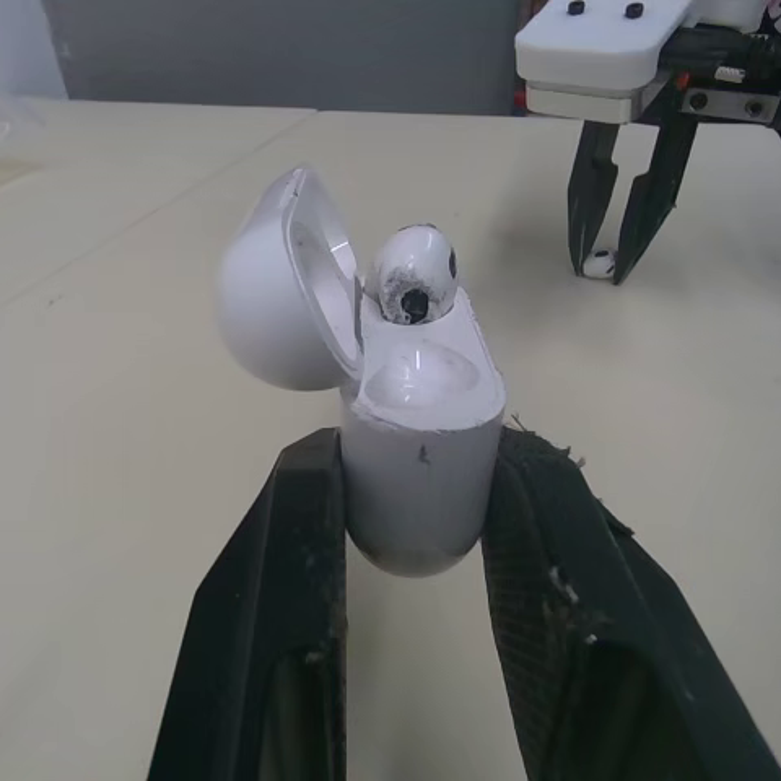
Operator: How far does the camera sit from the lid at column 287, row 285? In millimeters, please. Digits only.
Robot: 72
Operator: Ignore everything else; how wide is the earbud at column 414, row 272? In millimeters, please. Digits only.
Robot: 11
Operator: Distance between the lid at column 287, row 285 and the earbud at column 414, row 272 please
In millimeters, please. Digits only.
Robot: 21
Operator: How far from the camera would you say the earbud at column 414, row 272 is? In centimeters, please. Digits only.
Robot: 8
